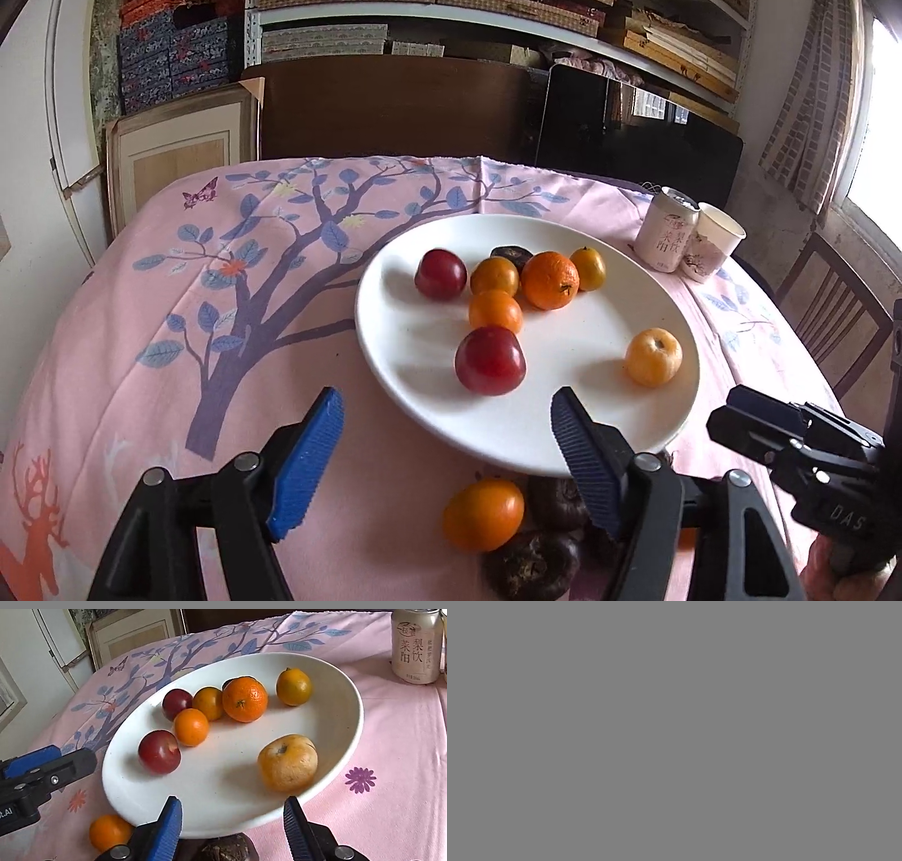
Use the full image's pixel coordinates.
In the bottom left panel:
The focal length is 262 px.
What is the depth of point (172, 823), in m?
0.10
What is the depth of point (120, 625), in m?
1.18
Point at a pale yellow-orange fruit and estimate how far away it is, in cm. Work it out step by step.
Pixel: (286, 762)
Edge pixels: (261, 774), (317, 756)
Size in the image = sqrt((317 - 261)^2 + (774 - 756)^2) = 59 px
Physical size ≈ 4.0 cm
Distance from the camera = focal length * physical size / size in the image = 262 * 4.0 / 59 = 17.8 cm
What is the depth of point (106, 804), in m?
0.25
